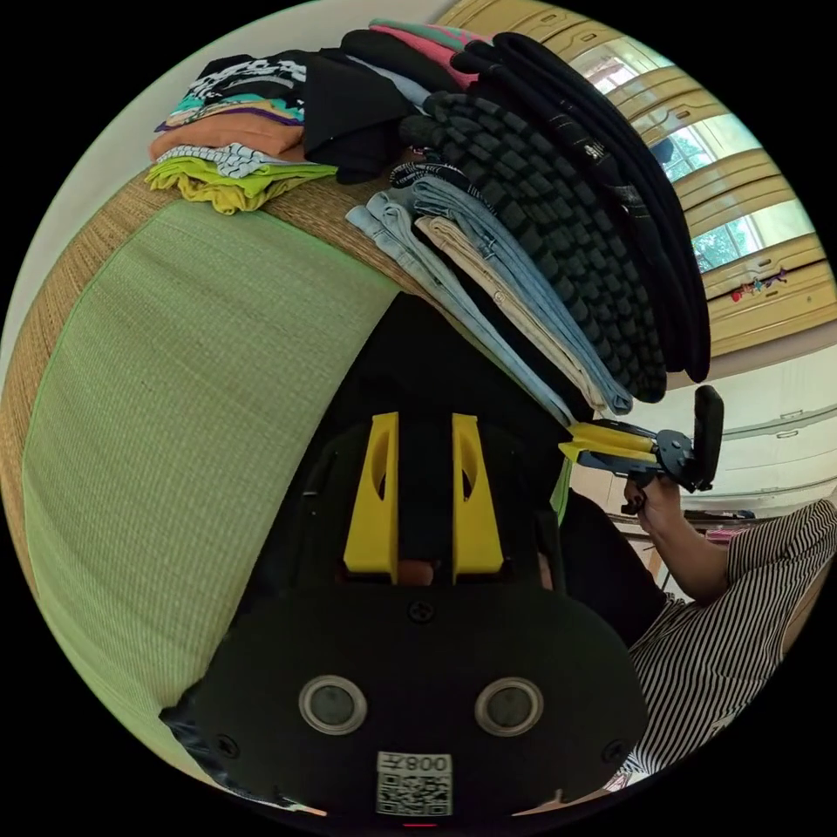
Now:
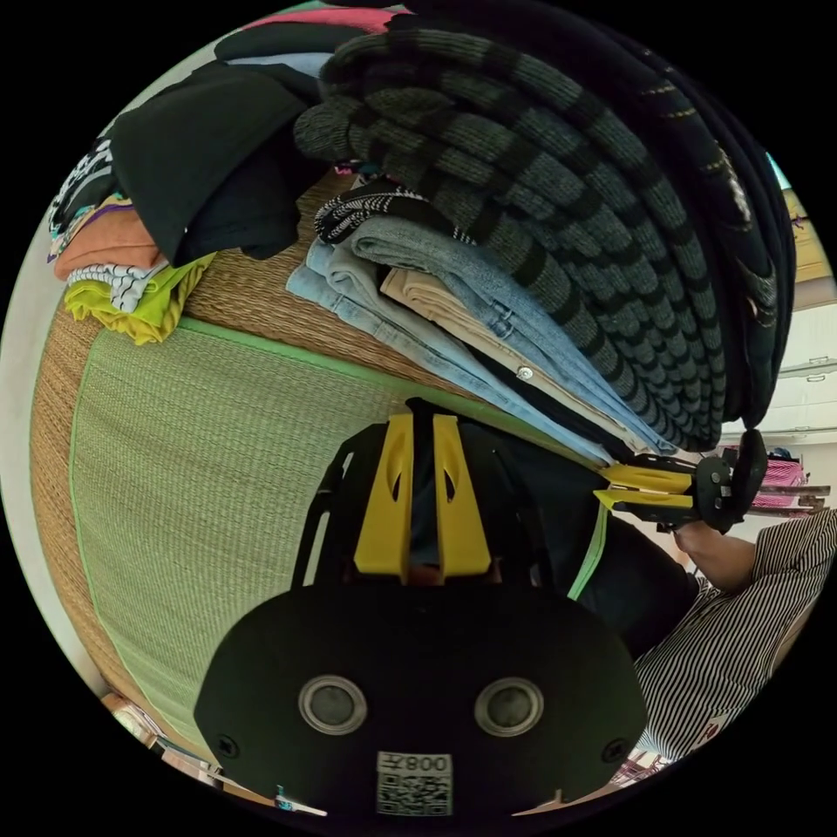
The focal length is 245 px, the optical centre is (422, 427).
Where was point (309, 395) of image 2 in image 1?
[338, 278]
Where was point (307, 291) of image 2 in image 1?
[360, 221]
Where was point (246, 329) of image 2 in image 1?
[306, 230]
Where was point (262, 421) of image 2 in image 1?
[296, 281]
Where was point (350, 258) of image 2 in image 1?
[403, 200]
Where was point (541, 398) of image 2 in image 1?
[511, 330]
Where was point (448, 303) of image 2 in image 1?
[455, 234]
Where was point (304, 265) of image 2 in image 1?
[364, 205]
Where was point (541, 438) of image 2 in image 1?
[509, 375]
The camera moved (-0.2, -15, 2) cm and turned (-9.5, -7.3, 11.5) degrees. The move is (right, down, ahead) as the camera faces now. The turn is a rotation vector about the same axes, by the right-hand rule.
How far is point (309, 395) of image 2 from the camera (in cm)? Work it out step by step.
Same point in image 1: (338, 278)
Lens distortion: too large to triangulate
Depth ≈ 19.0 cm
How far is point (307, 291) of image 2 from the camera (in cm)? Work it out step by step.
Same point in image 1: (360, 221)
Lens distortion: too large to triangulate
Depth ≈ 17.6 cm
